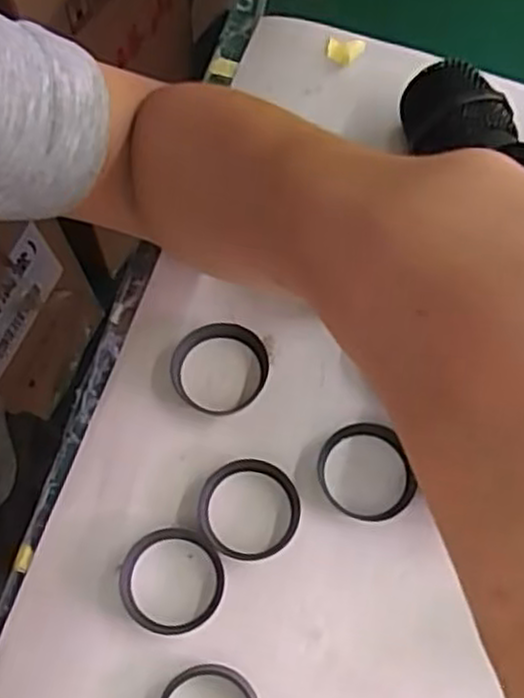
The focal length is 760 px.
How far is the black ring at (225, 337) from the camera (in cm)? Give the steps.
Endpoints: (168, 369), (270, 369)
True size ≈ 4.7 cm
Size in the image = 270 - 168 = 102 px
Depth = focal length · true size / size in the image = 760 · 4.7 / 102 = 35.0 cm
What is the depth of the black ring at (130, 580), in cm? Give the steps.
Endpoints: (171, 526), (171, 636)
True size ≈ 4.8 cm
Size in the image = 636 - 526 = 110 px
Depth = focal length · true size / size in the image = 760 · 4.8 / 110 = 33.2 cm
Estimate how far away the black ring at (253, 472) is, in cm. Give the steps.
Endpoints: (196, 510), (301, 510)
True size ≈ 4.6 cm
Size in the image = 301 - 196 = 105 px
Depth = focal length · true size / size in the image = 760 · 4.6 / 105 = 33.3 cm
